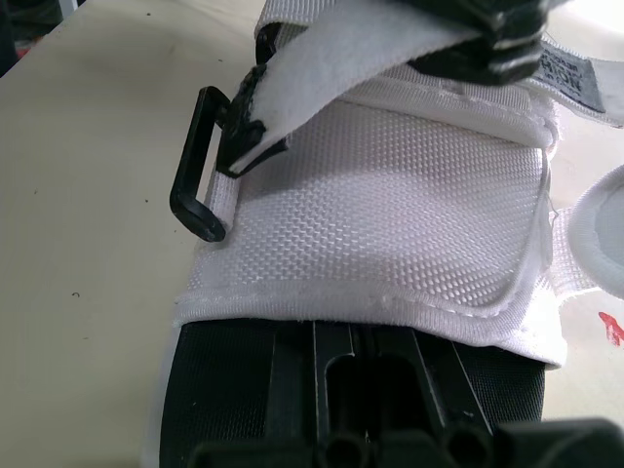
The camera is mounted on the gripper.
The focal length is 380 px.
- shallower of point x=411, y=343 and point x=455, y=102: point x=411, y=343
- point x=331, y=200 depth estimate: 8 centimeters
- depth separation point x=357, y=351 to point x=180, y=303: 3 centimeters
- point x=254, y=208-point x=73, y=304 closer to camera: point x=254, y=208
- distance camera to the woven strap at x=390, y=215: 8 centimeters
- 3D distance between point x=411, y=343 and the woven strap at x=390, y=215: 3 centimeters
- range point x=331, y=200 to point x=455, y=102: 4 centimeters
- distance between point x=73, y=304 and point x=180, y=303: 7 centimeters
